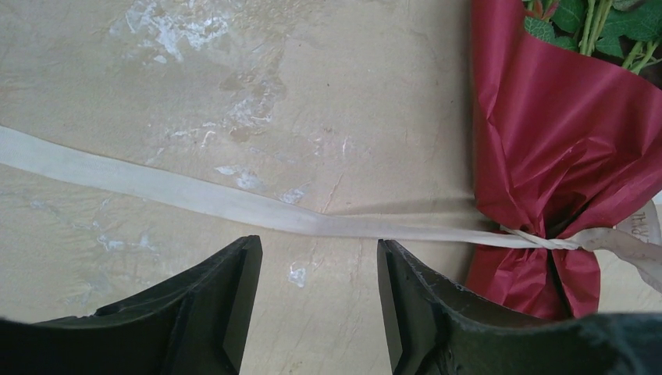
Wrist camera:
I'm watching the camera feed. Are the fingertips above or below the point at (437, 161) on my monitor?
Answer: below
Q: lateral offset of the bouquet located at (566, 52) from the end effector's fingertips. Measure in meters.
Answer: 0.167 meters right
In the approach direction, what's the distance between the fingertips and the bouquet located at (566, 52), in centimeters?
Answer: approximately 14.3 centimeters
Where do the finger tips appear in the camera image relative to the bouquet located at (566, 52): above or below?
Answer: below
